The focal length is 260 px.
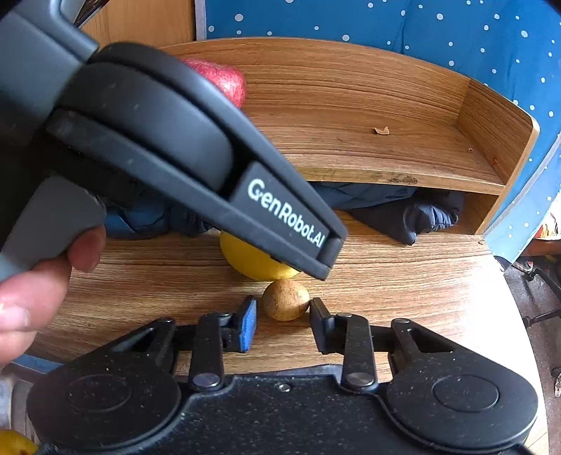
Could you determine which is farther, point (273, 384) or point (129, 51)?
point (273, 384)

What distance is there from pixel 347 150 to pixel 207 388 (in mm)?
170

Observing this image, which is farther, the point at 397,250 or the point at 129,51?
the point at 397,250

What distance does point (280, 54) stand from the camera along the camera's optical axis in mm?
184

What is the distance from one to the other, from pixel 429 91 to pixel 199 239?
26.3 cm

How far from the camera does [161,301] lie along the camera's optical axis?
0.166m

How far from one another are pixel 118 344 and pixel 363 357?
0.075 meters

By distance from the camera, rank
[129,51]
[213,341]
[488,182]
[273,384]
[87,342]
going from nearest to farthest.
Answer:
[129,51] < [273,384] < [213,341] < [87,342] < [488,182]

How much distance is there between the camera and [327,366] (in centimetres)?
13.3

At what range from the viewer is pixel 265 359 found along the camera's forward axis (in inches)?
5.76

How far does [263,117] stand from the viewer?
0.662ft

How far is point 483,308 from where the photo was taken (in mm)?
166

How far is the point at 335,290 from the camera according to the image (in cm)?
17.9

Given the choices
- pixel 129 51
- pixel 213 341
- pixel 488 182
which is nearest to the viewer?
pixel 129 51

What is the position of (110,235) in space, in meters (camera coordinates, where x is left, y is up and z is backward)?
(0.154, 0.005, -0.197)

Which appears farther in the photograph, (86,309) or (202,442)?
(86,309)

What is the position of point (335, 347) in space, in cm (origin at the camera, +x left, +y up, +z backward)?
(-2.1, -4.4, -10.1)

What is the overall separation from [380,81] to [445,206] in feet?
0.430

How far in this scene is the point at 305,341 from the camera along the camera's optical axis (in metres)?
0.155

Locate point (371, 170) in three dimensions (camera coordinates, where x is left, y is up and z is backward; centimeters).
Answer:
(-5.9, 4.7, -16.3)

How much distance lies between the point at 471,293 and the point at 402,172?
119mm

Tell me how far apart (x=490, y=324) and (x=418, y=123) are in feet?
0.655

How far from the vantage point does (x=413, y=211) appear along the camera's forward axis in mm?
196
